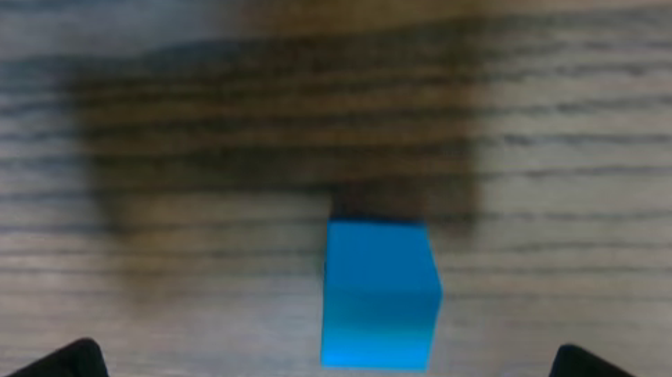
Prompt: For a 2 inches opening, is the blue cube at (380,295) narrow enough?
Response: yes

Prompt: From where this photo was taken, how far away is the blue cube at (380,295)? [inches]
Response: 3.9

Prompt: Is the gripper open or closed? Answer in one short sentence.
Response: The gripper is open.

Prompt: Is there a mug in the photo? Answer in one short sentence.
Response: No, there is no mug in the photo.

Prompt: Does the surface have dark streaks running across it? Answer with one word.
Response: Yes

